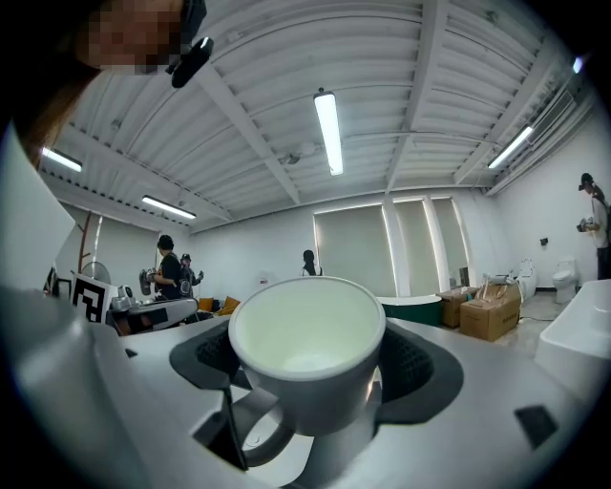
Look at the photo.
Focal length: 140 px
Relative to the camera, point (332, 261) sits at a depth of 3.34m.
In this image, the depth of point (203, 264) is roughly 4.04m.
The camera sees point (365, 245) at a depth of 3.23m.
